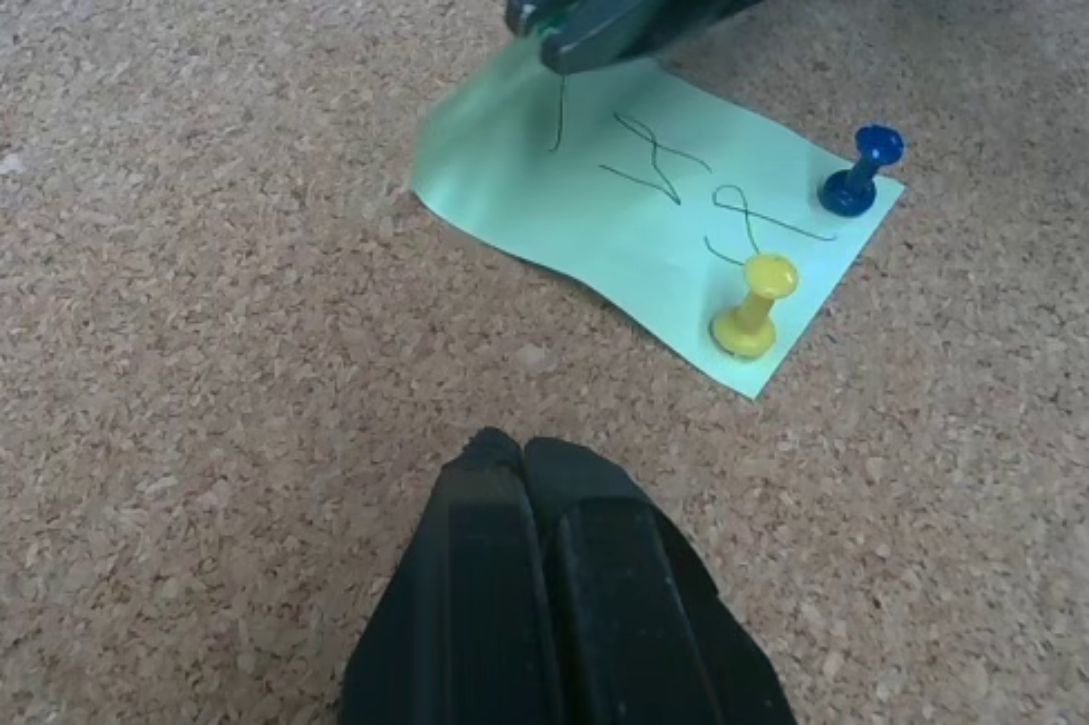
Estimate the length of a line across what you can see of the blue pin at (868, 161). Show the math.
True size ≈ 1.4 cm
Edges: (836, 212), (889, 130)
Size in pixels = sqrt((889 - 836)^2 + (212 - 130)^2) = 98 px
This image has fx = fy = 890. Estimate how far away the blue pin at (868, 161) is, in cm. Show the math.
Depth = focal length * true size / size in pixels = 890 * 1.4 / 98 = 12.7 cm
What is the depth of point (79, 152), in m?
0.136
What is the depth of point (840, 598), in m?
0.101
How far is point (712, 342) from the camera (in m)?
0.119
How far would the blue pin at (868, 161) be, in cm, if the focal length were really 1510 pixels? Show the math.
Depth = focal length * true size / size in pixels = 1510 * 1.4 / 98 = 21.6 cm
